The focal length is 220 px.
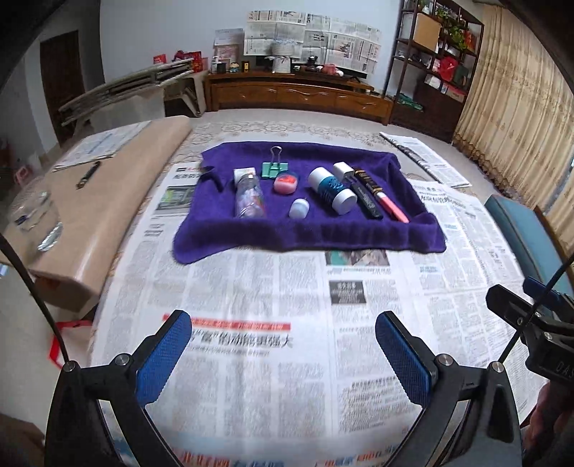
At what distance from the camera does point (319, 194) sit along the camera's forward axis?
318 millimetres

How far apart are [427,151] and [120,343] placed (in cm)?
84.2

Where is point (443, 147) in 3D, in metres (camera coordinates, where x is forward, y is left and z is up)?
(1.847, -1.852, 1.192)

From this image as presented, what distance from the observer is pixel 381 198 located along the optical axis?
0.326 m

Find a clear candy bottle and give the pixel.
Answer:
(250, 198)

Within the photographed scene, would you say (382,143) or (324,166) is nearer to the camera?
(324,166)

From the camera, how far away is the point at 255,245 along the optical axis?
26.9 centimetres

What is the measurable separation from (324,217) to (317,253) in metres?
0.063

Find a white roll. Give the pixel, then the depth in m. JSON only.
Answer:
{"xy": [241, 175], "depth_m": 0.309}

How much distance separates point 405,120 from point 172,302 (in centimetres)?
265.2

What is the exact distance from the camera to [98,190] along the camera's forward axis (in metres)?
0.260

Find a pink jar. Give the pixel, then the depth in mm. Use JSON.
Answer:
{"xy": [286, 183], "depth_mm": 315}

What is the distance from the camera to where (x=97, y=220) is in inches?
8.88

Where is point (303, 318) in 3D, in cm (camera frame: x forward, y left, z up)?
(21.7, -2.0, -7.0)

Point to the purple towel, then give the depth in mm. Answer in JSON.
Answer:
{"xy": [309, 234], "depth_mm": 255}

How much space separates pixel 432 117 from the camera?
5.840ft

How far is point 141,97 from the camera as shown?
0.865 meters

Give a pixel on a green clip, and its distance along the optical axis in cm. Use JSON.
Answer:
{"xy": [274, 169], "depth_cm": 34.2}

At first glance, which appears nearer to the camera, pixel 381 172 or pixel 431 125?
pixel 381 172

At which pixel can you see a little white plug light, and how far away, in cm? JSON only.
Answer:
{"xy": [299, 209], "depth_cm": 28.0}

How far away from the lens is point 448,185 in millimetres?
415

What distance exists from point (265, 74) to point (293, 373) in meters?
2.142
